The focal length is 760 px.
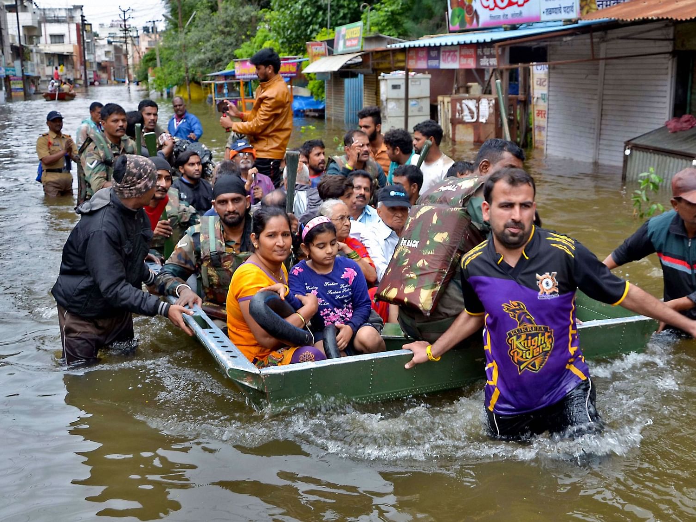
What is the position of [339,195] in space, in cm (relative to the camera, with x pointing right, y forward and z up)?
(-7, 627, 54)

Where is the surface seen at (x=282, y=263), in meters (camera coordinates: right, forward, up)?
(-0.44, 5.19, -0.02)

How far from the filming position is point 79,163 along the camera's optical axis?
31.4 ft

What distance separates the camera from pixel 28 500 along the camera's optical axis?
419 centimetres

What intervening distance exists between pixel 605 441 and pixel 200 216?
3978 millimetres

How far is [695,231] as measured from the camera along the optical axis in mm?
5034

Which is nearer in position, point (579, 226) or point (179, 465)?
point (179, 465)

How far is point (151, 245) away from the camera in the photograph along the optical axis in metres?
7.00

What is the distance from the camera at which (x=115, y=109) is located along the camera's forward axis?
867cm

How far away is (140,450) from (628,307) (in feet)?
9.72

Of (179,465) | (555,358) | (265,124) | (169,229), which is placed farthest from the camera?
(265,124)

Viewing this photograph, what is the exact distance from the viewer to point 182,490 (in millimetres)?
4218

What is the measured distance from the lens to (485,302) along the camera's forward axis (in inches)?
151

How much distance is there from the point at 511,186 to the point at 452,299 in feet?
3.30

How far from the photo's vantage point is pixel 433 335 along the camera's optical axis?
4.61 m

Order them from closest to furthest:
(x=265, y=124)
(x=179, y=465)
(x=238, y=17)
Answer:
(x=179, y=465) < (x=265, y=124) < (x=238, y=17)

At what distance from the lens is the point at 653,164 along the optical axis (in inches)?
528

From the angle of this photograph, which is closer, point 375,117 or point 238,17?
point 375,117

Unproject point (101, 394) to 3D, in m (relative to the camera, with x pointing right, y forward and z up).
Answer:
(-1.74, 5.53, -0.95)

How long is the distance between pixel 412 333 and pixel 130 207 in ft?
6.83

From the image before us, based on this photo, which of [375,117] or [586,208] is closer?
[375,117]

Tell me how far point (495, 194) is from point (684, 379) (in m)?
2.66

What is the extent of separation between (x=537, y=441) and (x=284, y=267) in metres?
2.08
